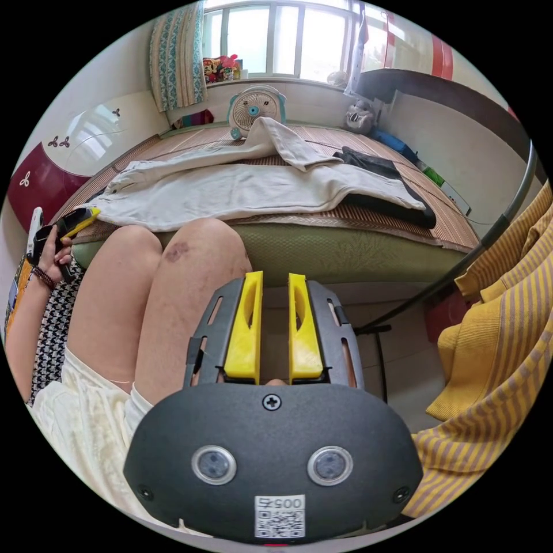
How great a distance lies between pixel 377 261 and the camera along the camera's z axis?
15.44 inches

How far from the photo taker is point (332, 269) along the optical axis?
16.00 inches

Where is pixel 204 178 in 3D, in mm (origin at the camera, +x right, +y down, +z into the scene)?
(-246, -343, 453)

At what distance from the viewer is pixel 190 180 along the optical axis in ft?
1.485

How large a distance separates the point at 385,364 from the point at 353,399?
98.1cm

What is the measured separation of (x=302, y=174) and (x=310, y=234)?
232 millimetres

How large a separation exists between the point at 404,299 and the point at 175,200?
133.1 centimetres

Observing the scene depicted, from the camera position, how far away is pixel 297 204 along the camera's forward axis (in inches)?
15.18

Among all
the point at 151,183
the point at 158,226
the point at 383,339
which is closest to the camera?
the point at 158,226

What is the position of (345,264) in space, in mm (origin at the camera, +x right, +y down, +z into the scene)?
(178, -40, 399)

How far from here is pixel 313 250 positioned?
38.6 centimetres

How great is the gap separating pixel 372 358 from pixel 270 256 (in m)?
0.801

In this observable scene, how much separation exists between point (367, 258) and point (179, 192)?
603 millimetres

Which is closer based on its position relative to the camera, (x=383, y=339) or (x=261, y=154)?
(x=261, y=154)

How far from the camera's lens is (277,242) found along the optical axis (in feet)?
1.246

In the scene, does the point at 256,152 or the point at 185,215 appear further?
the point at 256,152

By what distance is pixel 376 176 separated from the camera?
41.8 centimetres

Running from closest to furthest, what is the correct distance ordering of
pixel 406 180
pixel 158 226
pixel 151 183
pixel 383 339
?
pixel 158 226 → pixel 151 183 → pixel 406 180 → pixel 383 339

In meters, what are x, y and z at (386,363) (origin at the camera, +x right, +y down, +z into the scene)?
(0.610, 0.469, 0.715)

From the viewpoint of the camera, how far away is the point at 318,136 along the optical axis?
875 mm

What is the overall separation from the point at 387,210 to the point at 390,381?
34.40 inches

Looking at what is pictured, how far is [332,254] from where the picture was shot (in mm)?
389
